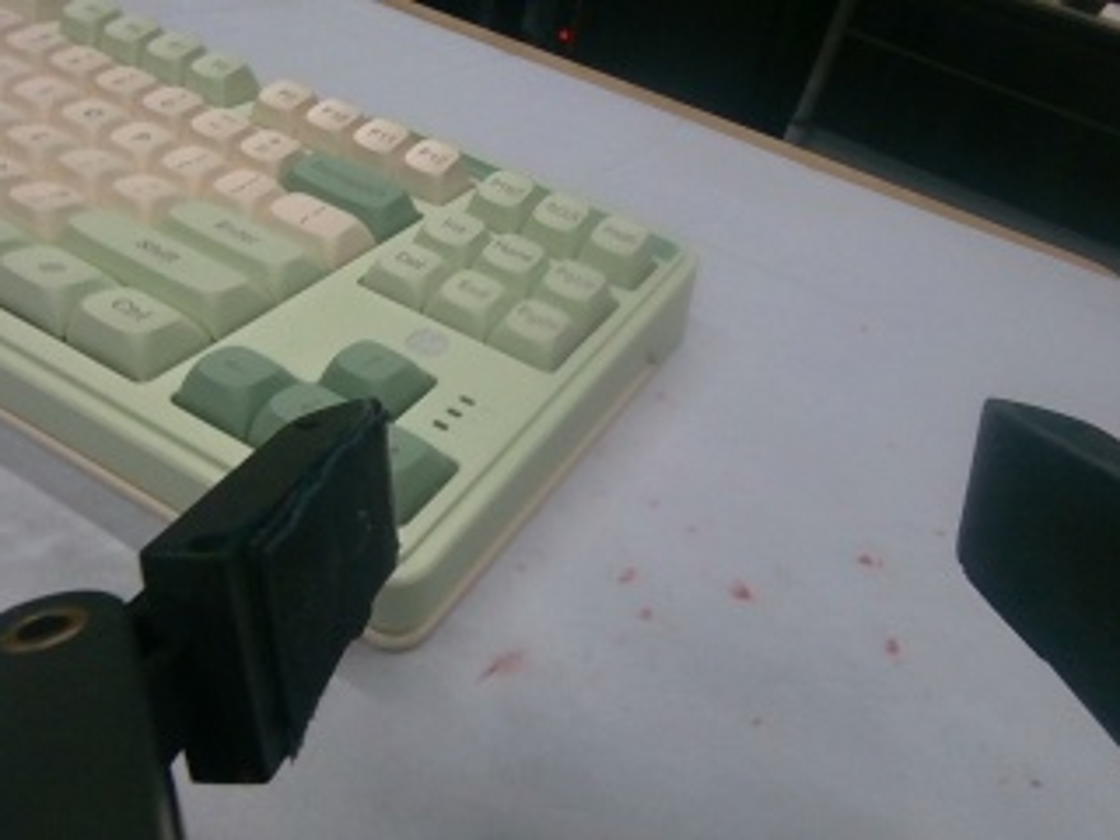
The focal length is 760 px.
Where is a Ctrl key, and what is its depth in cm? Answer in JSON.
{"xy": [138, 337], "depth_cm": 15.7}
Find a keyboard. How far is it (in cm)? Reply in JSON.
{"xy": [194, 253], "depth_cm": 18.0}
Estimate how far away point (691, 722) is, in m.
0.151
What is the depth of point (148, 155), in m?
0.212
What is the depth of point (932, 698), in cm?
17.0
